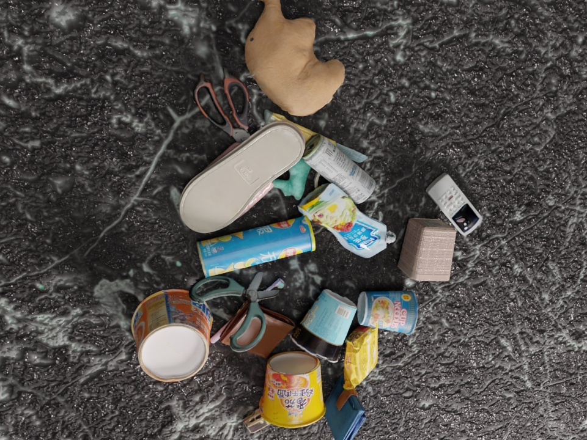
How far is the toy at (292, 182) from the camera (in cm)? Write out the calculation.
Endpoints: (274, 187), (305, 162)
Physical span: about 7.5 cm
Span in pixels = sqrt((305 - 274)^2 + (187 - 162)^2) = 40 px
Focal length: about 560 px
Depth = focal length * physical span / span in pixels = 560 * 7.5 / 40 = 105.0 cm
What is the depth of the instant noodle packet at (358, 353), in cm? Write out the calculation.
Endpoints: (359, 326), (356, 386)
Physical span: about 13.1 cm
Span in pixels = sqrt((359 - 356)^2 + (386 - 326)^2) = 60 px
Depth = focal length * physical span / span in pixels = 560 * 13.1 / 60 = 122.3 cm
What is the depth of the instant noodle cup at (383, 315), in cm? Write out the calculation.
Endpoints: (357, 312), (417, 312)
Physical span: about 12.9 cm
Span in pixels = 417 - 357 = 60 px
Depth = focal length * physical span / span in pixels = 560 * 12.9 / 60 = 120.4 cm
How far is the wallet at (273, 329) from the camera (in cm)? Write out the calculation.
Endpoints: (220, 341), (294, 323)
Physical span: about 15.3 cm
Span in pixels = sqrt((294 - 220)^2 + (341 - 323)^2) = 76 px
Depth = focal length * physical span / span in pixels = 560 * 15.3 / 76 = 112.7 cm
